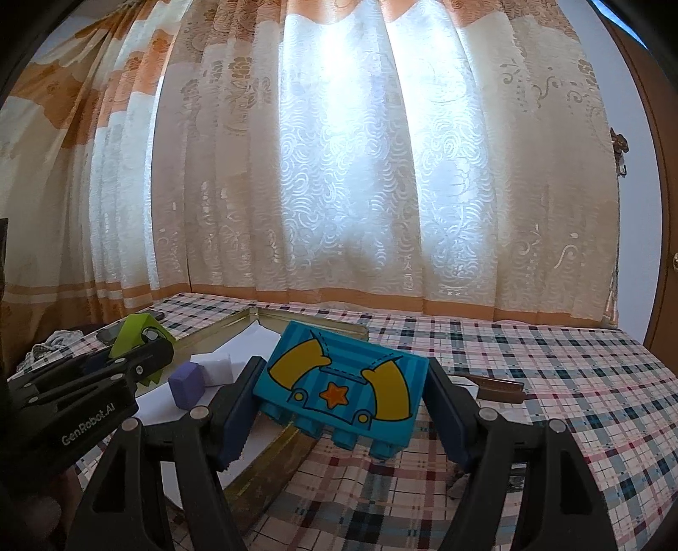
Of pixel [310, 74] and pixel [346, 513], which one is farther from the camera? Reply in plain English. Pixel [310, 74] is the farther one.
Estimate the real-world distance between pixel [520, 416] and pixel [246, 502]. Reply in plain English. That's roughly 265 millimetres.
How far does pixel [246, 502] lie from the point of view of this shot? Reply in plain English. Roughly 112 millimetres from the viewpoint.
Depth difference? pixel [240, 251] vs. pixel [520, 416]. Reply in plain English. Roughly 357 millimetres farther from the camera.
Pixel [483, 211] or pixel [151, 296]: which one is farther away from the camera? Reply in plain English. Pixel [151, 296] is more distant.
